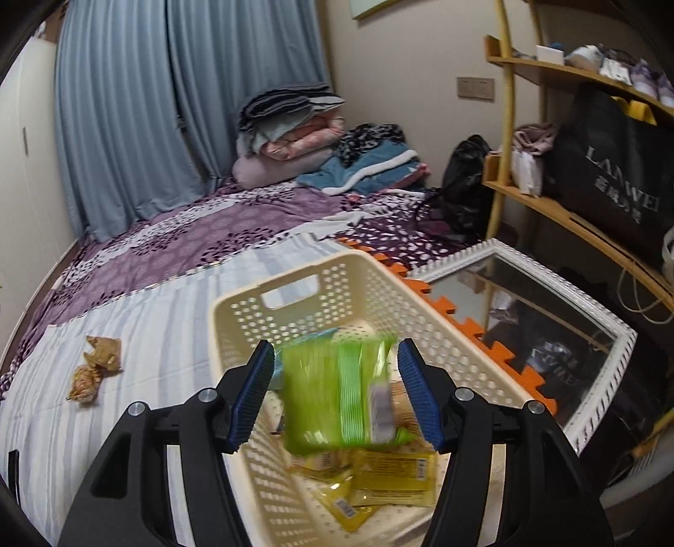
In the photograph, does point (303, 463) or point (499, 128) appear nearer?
point (303, 463)

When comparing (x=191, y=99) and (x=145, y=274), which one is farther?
(x=191, y=99)

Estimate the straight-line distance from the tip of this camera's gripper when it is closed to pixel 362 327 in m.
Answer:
0.222

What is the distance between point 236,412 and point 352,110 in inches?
67.02

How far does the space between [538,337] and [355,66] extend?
1606 mm

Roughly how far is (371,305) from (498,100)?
84.7cm

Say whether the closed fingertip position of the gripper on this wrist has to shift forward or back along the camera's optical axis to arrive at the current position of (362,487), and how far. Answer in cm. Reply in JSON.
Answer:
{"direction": "forward", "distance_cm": 3.2}

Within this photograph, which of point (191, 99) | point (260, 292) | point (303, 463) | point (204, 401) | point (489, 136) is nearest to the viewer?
point (204, 401)

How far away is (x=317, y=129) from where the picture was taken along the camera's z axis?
1208mm

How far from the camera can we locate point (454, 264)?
18.68 inches

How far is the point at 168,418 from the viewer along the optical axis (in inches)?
2.43

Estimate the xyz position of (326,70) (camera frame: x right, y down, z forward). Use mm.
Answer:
(-66, -1365, 1311)

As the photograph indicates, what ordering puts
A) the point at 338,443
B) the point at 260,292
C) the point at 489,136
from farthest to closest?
1. the point at 489,136
2. the point at 260,292
3. the point at 338,443

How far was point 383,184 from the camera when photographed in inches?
42.02

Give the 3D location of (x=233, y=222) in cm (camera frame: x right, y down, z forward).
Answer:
(-42.3, -22.5, 99.1)

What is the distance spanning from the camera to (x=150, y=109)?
3.110ft

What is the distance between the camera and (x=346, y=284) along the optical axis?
1.083ft

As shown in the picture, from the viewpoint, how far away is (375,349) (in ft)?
0.473

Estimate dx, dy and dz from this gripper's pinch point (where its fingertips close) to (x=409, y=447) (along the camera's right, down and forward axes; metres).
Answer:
(0.062, 0.110, 0.052)

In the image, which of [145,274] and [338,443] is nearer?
[338,443]

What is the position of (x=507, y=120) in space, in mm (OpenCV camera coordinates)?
(373, -343, 394)

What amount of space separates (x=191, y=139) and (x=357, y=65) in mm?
1053

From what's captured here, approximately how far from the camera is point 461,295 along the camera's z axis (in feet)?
1.327

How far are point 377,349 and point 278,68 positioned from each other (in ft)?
5.999

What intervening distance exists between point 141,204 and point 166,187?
0.665 feet

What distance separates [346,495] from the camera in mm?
161

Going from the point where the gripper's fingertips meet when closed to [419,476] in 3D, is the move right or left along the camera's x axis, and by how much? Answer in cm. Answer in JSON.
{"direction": "right", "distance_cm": 6.9}
